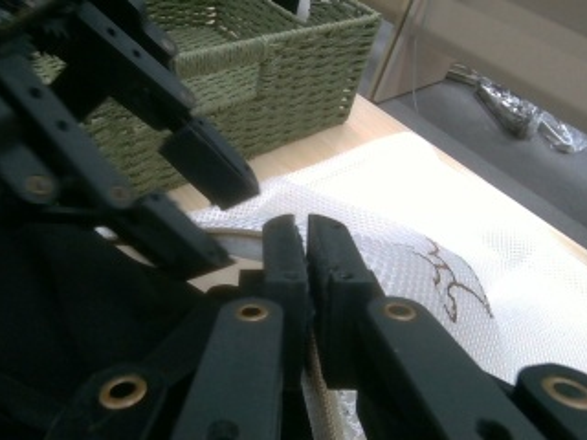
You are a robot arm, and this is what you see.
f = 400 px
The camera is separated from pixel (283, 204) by 33.4 centimetres.
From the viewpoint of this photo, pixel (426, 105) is 194.0 centimetres away.
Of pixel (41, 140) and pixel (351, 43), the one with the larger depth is pixel (351, 43).
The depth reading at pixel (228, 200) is 18.0 centimetres.
